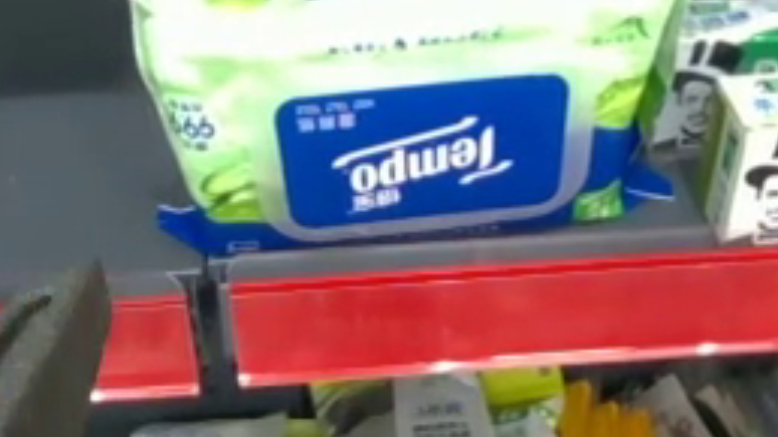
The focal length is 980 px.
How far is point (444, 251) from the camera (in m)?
0.37
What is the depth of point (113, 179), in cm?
41.9
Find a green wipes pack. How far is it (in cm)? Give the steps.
Position in the image: (402, 85)
Opposite edges: (163, 118), (672, 60)
Size in the image = √((672 − 163)² + (118 − 60)²) = 512 px
Actual size ≈ 17.7 cm
Depth = focal length × actual size / size in the image = 980 × 17.7 / 512 = 33.9 cm
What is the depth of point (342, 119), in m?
0.33
